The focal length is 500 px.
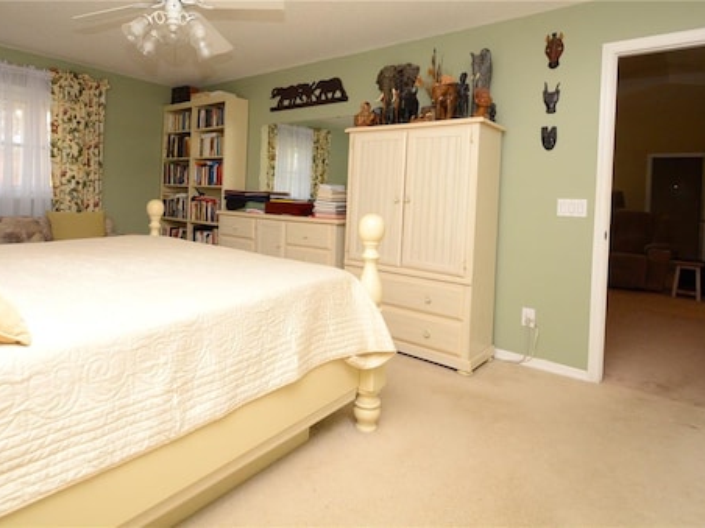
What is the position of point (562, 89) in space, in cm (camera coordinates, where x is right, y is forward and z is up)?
(127, 326, 107)

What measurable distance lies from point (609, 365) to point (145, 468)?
315cm

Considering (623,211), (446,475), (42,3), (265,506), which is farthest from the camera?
(623,211)

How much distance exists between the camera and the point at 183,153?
5121 millimetres

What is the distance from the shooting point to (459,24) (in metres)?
3.52

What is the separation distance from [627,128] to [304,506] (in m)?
8.02

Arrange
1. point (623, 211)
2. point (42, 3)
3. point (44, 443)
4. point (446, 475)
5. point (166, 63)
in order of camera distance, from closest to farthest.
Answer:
point (44, 443) → point (446, 475) → point (42, 3) → point (166, 63) → point (623, 211)

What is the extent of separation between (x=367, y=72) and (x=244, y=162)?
5.09ft

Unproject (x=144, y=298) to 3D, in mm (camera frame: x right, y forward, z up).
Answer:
(-622, 1443, -103)

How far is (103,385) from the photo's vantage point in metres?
1.12

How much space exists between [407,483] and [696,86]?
755 cm

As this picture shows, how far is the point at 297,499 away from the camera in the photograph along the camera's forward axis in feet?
5.61

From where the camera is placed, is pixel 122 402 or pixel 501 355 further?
pixel 501 355

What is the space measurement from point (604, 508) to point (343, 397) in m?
0.98

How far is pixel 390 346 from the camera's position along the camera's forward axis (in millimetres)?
2140

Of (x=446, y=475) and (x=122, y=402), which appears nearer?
(x=122, y=402)

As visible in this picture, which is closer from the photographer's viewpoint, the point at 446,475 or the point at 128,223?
the point at 446,475

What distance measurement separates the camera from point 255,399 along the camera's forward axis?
160 centimetres

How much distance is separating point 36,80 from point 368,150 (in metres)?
3.02

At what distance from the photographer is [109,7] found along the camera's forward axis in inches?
125

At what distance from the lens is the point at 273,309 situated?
1679 millimetres

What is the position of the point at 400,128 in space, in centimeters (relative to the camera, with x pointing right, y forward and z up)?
(30, 335, 89)

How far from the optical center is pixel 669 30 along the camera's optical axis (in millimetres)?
2963
